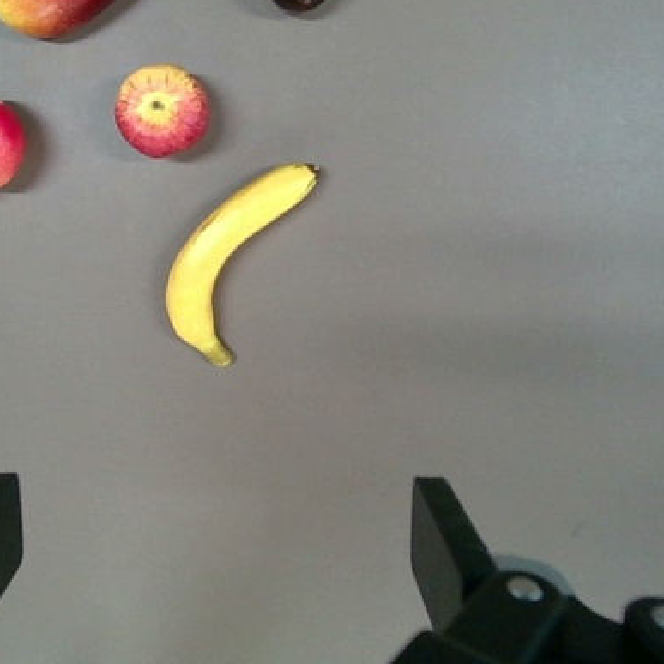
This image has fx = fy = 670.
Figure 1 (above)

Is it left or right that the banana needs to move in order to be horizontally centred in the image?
right

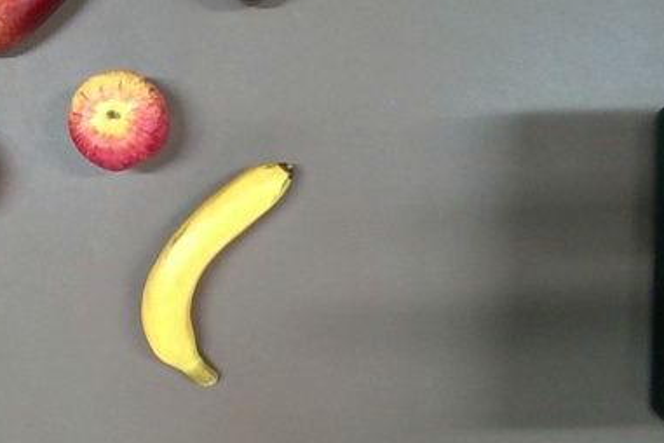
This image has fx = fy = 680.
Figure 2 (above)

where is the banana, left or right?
left

